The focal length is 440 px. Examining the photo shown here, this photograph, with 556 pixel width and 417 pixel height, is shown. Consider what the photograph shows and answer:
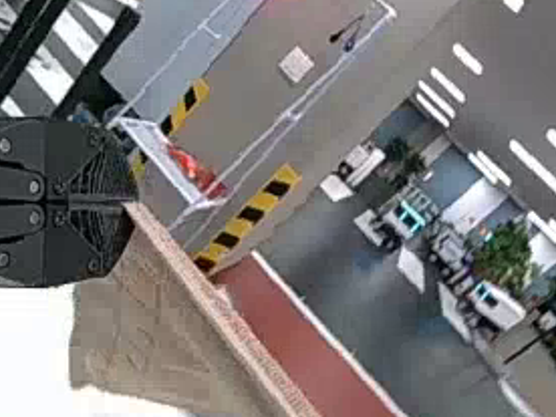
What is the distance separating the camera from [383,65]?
6.227 ft

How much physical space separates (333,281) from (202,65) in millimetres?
2412

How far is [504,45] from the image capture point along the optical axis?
14.627 feet

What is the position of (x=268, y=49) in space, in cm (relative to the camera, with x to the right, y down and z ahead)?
(-4.3, -76.3, 207.6)

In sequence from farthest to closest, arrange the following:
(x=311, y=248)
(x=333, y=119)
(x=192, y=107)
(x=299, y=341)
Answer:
(x=311, y=248), (x=299, y=341), (x=192, y=107), (x=333, y=119)

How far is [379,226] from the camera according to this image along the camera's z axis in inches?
291.00

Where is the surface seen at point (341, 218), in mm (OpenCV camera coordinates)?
(897, 140, 6163)

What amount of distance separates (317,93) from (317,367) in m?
1.58

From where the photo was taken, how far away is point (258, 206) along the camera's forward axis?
2.16 meters

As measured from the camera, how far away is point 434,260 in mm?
9142

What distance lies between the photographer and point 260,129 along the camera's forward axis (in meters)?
2.12

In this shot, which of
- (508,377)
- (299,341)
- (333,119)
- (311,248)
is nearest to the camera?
(333,119)

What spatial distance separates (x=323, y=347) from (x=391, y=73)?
69.37 inches

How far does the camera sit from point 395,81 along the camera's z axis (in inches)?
81.80

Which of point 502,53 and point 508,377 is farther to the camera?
point 508,377

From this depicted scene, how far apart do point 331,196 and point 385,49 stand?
16.005ft

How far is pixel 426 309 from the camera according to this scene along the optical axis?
565.7cm

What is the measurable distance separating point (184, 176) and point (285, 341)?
117.6 cm

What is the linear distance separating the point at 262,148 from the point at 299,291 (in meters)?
1.49

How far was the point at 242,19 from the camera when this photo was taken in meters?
2.11

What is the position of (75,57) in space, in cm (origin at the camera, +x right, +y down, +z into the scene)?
(-154.1, -115.3, 330.2)

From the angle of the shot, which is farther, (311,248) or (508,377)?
(508,377)

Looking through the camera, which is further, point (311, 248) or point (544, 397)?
point (544, 397)
